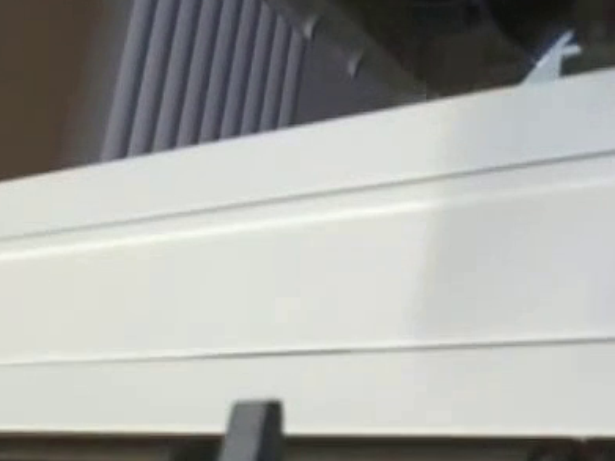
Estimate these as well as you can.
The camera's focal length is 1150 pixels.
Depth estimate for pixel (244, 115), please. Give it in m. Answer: 0.498 meters
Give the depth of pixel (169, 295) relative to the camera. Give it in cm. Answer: 24.4 centimeters
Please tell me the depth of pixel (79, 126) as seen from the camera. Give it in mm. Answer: 393 millimeters
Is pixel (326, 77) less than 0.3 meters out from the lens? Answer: no
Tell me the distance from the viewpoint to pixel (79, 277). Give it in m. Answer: 0.261 meters
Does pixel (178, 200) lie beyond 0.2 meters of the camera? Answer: yes
